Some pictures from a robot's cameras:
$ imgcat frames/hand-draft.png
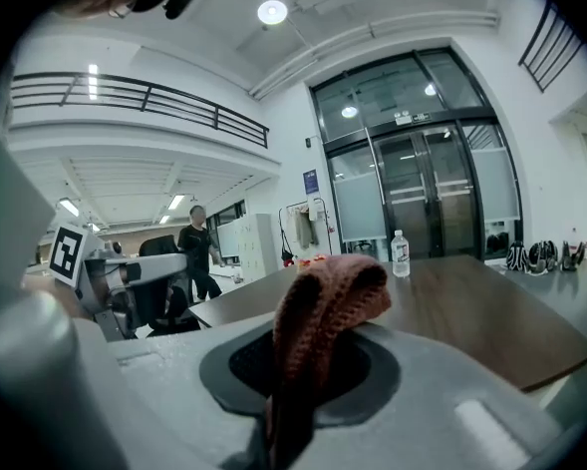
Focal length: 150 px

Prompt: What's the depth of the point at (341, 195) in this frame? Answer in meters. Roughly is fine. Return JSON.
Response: {"value_m": 2.8}

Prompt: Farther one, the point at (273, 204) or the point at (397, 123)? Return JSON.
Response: {"value": "point at (273, 204)"}

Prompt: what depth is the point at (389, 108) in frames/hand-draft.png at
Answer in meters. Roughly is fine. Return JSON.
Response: {"value_m": 2.0}

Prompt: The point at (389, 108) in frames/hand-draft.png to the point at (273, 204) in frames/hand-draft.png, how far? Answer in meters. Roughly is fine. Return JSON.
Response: {"value_m": 3.1}

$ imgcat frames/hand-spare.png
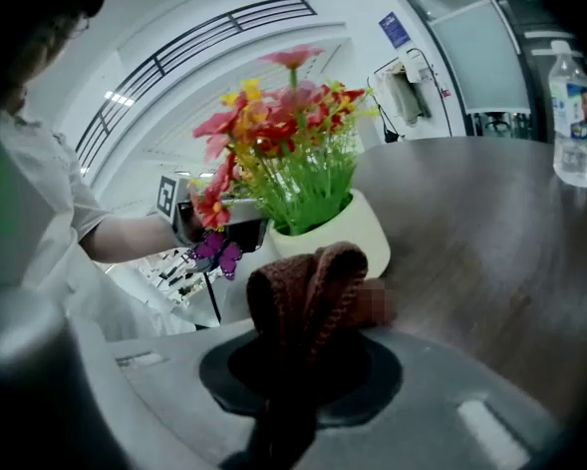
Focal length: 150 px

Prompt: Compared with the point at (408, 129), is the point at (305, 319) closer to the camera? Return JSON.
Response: {"value": true}

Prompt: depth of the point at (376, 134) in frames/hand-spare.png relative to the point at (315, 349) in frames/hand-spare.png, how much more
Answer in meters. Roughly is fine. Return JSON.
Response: {"value_m": 2.2}

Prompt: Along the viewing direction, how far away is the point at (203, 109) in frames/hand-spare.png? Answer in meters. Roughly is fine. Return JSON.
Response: {"value_m": 2.0}

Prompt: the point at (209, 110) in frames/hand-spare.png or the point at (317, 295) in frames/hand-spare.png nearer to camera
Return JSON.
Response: {"value": "point at (317, 295) in frames/hand-spare.png"}

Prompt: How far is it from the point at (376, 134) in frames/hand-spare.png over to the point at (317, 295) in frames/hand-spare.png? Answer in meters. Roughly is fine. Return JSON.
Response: {"value_m": 3.2}

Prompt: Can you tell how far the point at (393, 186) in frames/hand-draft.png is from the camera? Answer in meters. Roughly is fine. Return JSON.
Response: {"value_m": 2.2}

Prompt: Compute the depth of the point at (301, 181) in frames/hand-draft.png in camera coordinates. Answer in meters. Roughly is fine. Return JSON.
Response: {"value_m": 2.9}

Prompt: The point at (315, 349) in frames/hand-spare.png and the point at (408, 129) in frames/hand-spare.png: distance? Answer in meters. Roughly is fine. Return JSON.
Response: {"value_m": 2.6}

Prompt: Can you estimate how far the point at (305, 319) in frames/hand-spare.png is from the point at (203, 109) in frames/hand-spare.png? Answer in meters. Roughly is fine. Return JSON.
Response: {"value_m": 3.4}

